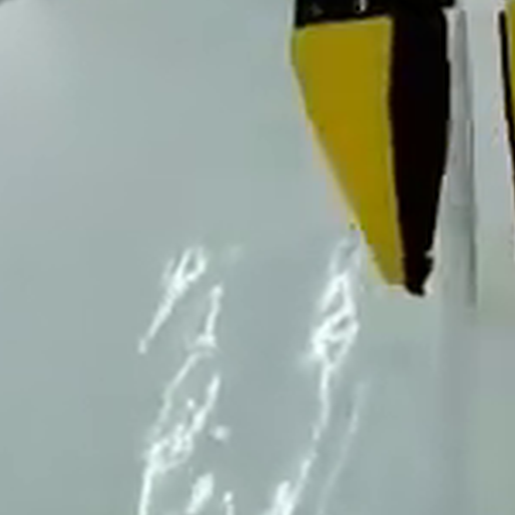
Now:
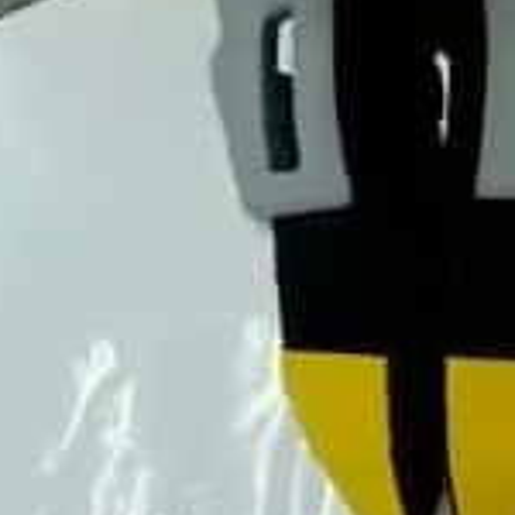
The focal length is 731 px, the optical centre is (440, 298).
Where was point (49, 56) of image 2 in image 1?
[104, 15]
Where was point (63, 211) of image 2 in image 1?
[118, 162]
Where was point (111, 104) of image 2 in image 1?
[166, 60]
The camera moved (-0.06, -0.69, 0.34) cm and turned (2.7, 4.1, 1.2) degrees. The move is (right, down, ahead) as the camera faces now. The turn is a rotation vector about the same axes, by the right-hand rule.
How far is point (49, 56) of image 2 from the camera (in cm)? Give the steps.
Match in image 1: (104, 15)
Lens distortion: too large to triangulate
Depth by eye ~ 58.9 cm
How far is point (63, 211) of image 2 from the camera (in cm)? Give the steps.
Match in image 1: (118, 162)
Lens distortion: too large to triangulate
Depth by eye ~ 38.3 cm
